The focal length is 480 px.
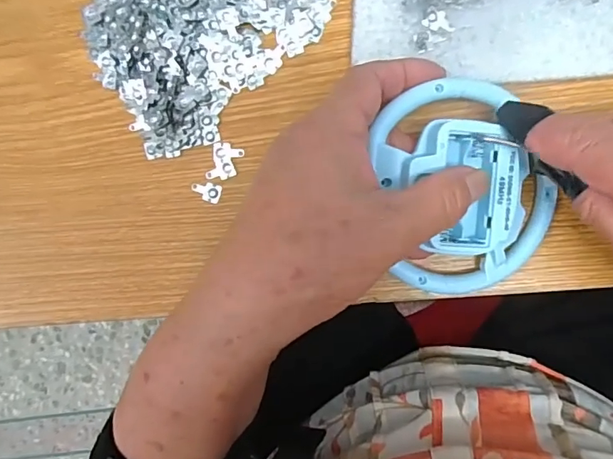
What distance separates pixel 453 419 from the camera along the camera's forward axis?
0.293 meters

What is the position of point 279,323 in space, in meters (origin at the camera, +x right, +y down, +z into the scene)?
(-0.010, 0.035, 0.180)

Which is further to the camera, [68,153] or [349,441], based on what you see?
[349,441]

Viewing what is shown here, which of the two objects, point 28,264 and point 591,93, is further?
point 28,264

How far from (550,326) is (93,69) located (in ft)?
1.250

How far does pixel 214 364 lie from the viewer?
0.180 meters

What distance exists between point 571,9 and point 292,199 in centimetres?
17.9

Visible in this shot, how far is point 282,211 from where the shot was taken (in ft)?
0.600

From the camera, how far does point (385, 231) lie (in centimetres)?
18.6

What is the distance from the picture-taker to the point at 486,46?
0.246 meters

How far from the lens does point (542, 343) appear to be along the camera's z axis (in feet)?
1.304

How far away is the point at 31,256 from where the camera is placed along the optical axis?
0.919ft

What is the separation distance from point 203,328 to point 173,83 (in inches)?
5.65

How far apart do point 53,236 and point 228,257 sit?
0.147 meters

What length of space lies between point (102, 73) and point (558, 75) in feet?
0.794

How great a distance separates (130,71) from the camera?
264mm

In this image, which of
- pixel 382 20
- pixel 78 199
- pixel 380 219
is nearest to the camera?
pixel 380 219

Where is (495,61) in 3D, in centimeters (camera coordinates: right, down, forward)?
(9.6, -8.5, 24.5)

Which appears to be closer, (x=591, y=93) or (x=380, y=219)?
(x=380, y=219)

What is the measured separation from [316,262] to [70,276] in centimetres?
16.9

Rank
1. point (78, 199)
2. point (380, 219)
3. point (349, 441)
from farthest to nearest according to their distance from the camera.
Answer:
point (349, 441) → point (78, 199) → point (380, 219)

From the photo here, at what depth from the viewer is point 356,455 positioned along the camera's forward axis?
290 millimetres

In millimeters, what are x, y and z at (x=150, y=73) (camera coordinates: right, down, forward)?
(-84, -84, 262)
